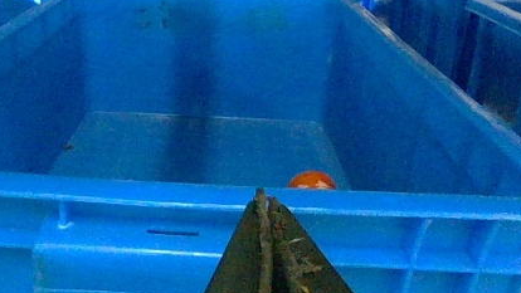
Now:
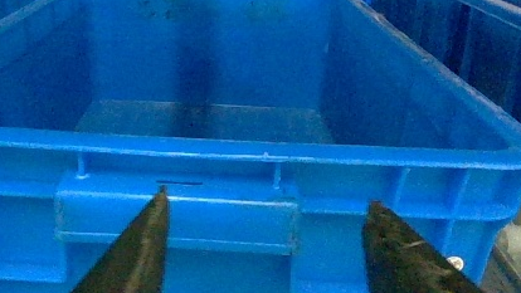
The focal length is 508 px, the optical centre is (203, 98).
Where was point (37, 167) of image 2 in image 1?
[14, 215]
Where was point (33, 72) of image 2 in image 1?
[21, 88]
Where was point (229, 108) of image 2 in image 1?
[229, 120]
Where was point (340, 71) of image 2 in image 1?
[344, 83]
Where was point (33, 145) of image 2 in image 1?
[8, 193]
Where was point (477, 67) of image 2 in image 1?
[487, 79]
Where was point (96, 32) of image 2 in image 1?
[90, 41]
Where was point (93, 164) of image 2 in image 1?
[77, 210]
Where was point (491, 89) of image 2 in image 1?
[502, 103]
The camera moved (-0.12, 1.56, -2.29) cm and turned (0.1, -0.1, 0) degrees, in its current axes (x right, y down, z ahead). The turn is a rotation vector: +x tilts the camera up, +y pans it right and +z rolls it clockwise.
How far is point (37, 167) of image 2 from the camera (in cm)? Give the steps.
Same point in image 1: (14, 215)
Lens distortion: small
Corrected for the turn = (14, 215) rotated by (-0.1, 0.1, 0) degrees = (15, 216)
Shift in y = 216 - 167 = 49 px
Pixels from centre = 216 - 98 = 118 px
Depth = (focal length × move down - pixels from centre × move ahead) / shift = (508 × 1.56 - 118 × (-2.29)) / 49 = (792.48 - (-270.22)) / 49 = 1062.7 / 49 = 21.7 cm
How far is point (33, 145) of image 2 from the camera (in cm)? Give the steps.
Same point in image 1: (8, 193)
Lens distortion: small
Corrected for the turn = (8, 193) rotated by (-0.1, 0.1, 0) degrees = (9, 194)
Shift in y = 194 - 145 = 49 px
Pixels from centre = 194 - 98 = 96 px
Depth = (focal length × move down - pixels from centre × move ahead) / shift = (508 × 1.56 - 96 × (-2.29)) / 49 = (792.48 - (-219.84)) / 49 = 1012.32 / 49 = 20.7 cm
